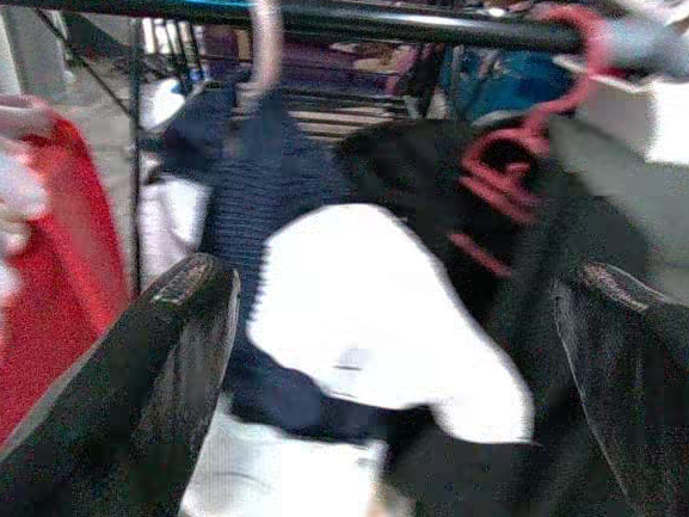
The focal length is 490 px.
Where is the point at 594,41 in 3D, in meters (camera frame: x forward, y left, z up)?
(0.246, -0.131, 0.114)

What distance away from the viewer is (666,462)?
6.8 centimetres

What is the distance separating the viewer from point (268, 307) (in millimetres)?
270

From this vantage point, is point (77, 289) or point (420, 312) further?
point (77, 289)

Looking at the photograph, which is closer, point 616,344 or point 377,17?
point 616,344

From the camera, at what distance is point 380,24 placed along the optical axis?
246 millimetres

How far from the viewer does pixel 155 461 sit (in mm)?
67

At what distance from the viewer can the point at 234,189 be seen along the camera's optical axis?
0.263 metres

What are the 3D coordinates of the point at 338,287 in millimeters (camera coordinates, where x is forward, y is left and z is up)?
(266, 3, -16)

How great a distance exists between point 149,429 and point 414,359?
0.655 ft

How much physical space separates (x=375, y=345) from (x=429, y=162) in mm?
142

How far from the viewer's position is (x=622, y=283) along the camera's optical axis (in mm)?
85

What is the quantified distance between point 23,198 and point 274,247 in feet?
0.714

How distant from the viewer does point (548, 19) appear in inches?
9.89

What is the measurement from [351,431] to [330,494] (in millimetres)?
55

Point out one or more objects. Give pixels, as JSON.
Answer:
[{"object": "pink hanger", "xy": [512, 171]}]

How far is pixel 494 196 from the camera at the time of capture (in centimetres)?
30.9

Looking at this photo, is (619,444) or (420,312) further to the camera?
(420,312)
